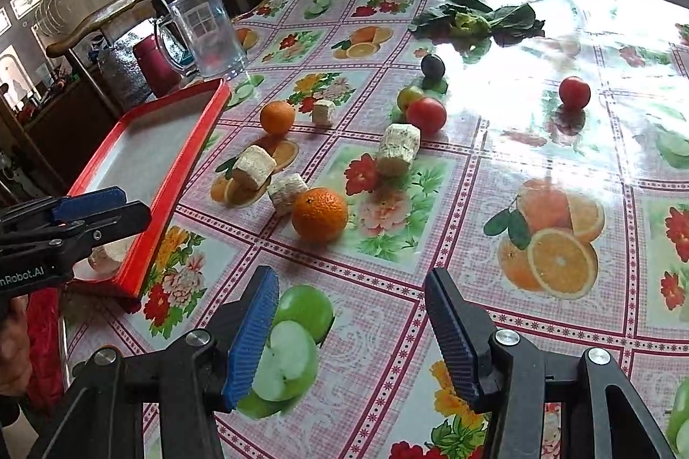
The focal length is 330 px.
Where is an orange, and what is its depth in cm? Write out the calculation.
Position in the image: (318, 209)
Endpoints: (291, 215), (347, 215)
Size in pixels = 347 - 291 = 56 px
Physical size ≈ 3.5 cm
Depth = focal length * physical size / size in pixels = 330 * 3.5 / 56 = 20.6 cm
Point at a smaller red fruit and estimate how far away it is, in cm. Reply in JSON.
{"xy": [576, 92], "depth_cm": 23.1}
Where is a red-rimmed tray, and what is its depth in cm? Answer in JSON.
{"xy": [150, 150], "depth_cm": 37.9}
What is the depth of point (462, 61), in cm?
33.6
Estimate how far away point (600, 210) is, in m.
0.176
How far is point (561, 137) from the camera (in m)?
0.229
